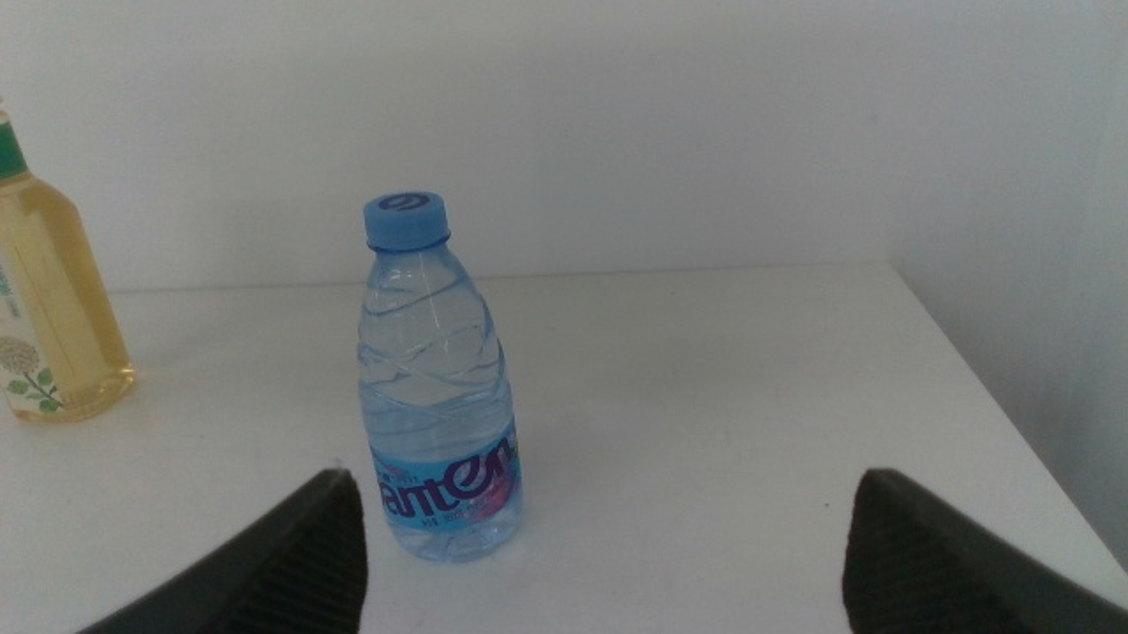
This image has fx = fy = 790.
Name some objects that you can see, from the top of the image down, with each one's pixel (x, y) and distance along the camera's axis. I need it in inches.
- yellow liquid bottle: [64, 356]; 19.0 in
- clear plastic water bottle: [436, 402]; 12.8 in

